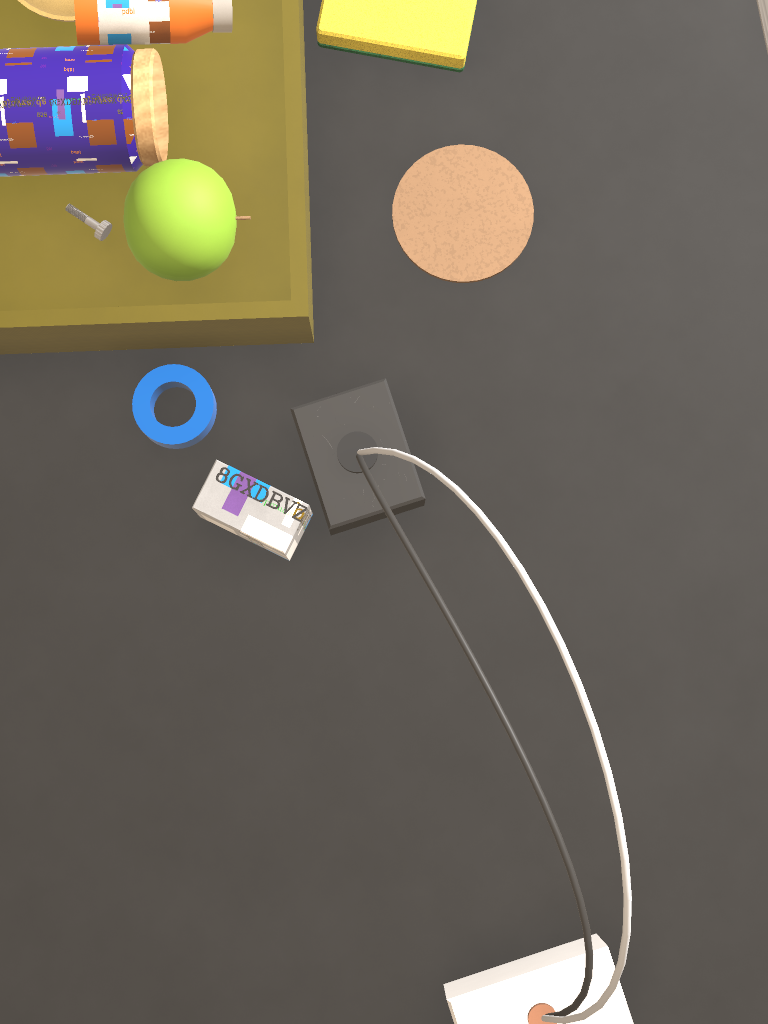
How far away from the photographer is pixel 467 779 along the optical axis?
1.07m

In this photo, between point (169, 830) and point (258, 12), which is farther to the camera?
point (258, 12)

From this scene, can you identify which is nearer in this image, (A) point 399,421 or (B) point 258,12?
(A) point 399,421

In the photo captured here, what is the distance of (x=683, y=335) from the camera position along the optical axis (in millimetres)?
1107

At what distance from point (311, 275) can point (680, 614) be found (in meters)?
0.35

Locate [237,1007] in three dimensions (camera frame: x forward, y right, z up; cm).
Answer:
(105.0, -9.8, -33.3)

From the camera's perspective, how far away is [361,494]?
3.457 ft

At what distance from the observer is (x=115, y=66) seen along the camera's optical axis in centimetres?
104.3

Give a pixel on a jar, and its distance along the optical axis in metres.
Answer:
(81,110), 1.041 metres

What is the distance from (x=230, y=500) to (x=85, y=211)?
0.25m

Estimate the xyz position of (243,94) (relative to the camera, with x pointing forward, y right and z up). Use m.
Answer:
(1.128, -0.101, 0.301)

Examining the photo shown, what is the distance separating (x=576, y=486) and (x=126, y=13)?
44.2 centimetres

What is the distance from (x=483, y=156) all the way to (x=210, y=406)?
26.7cm

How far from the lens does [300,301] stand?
40.72 inches

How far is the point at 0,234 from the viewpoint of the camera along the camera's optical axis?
1.11 m

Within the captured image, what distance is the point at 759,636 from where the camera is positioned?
1080 mm

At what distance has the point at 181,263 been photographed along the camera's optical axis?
1.05 m
